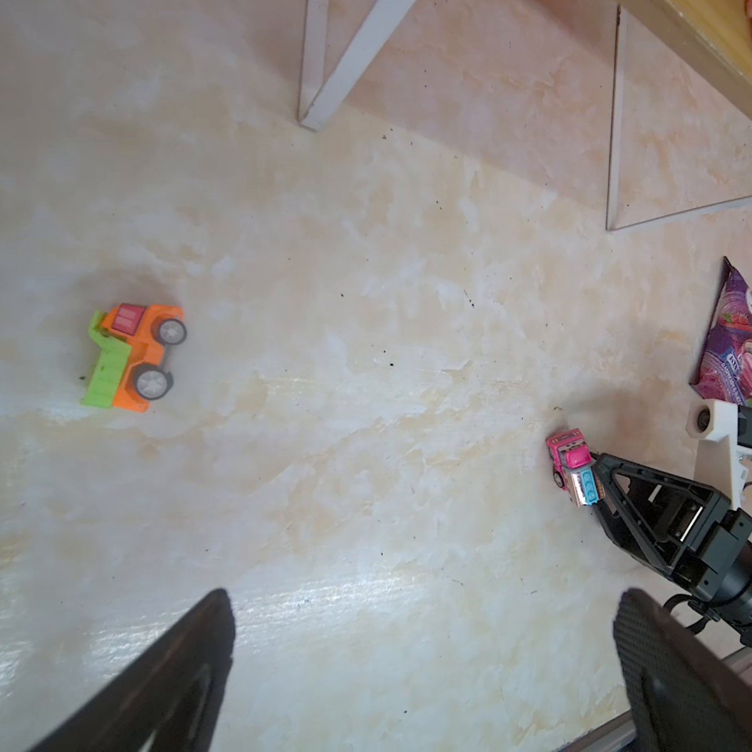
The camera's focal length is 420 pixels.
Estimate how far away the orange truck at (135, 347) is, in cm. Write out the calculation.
Real span: about 4.2 cm
Edge pixels: (130, 409), (140, 306)
Span in the image = sqrt((140 - 130)^2 + (409 - 306)^2) = 103 px
Depth = focal length * real span / span in the image = 420 * 4.2 / 103 = 17.1 cm
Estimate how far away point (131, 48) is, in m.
0.199
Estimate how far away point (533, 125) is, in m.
0.340
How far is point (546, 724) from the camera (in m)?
0.360
